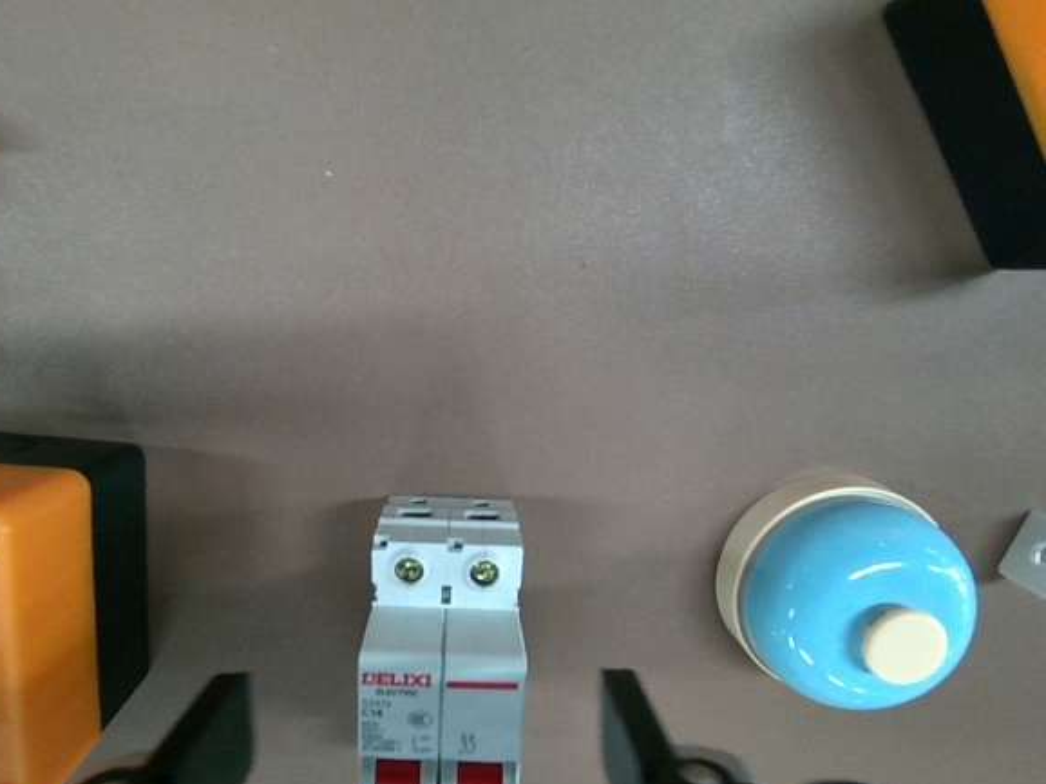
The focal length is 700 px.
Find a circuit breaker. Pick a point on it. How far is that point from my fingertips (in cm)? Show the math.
Where the fingertips would meet: at (425, 692), depth: about 16.4 cm
Circuit breaker: at (444, 656), depth: about 14.9 cm
Forward = object depth - fingertip depth = 14.9 - 16.4 = -1.5 cm
Right of the fingertips: about 0.5 cm
Down from the fingertips: about -1.3 cm
Total distance = sqrt(forward^2 + right^2 + down^2) = sqrt((-1.5)^2 + 0.5^2 + (-1.3)^2) = 2.0 cm
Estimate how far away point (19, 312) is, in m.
0.193
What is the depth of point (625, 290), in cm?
19.1
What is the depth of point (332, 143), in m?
0.183
